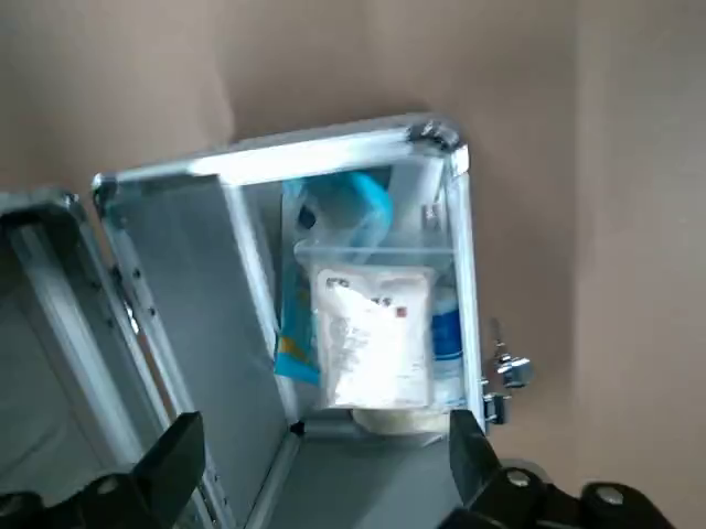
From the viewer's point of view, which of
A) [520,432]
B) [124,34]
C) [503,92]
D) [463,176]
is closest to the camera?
[463,176]

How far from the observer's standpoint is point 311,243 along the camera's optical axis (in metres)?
0.297

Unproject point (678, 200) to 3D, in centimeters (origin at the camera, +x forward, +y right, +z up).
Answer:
(25.6, 19.6, 4.0)

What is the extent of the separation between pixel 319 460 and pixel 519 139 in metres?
0.277

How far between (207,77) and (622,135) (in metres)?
0.260

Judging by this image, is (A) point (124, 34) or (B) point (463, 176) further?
(A) point (124, 34)

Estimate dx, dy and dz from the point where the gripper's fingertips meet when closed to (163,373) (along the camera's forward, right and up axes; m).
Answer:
(0.072, -0.094, -0.003)

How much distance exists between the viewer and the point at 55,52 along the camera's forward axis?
29.4 cm

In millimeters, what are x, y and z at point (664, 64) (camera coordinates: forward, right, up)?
(231, 169, 110)

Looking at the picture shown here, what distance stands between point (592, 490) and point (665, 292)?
0.237 m

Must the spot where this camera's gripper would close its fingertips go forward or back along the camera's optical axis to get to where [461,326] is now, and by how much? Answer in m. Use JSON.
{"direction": "forward", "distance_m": 0.030}

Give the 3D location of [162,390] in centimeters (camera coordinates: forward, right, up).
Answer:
(23.7, -10.7, -6.9)

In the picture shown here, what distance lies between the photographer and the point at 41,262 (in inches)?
8.09

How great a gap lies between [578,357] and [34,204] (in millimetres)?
341

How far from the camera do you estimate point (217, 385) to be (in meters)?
0.273

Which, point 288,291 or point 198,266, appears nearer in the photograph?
point 198,266

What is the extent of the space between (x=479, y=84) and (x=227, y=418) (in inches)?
10.33

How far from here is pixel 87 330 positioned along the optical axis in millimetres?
222

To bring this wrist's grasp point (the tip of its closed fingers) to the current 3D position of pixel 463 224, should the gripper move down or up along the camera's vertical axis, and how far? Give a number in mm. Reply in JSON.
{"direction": "up", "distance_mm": 71}

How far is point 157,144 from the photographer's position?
0.305 metres

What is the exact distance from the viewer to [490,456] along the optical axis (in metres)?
0.110

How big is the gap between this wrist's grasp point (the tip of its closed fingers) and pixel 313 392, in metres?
0.212

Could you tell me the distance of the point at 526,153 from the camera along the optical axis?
26.2 cm

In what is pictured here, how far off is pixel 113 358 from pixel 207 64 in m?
0.191

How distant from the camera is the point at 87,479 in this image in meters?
0.225

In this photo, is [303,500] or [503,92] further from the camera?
[303,500]

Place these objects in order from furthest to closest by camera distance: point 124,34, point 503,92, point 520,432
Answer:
point 520,432 → point 124,34 → point 503,92
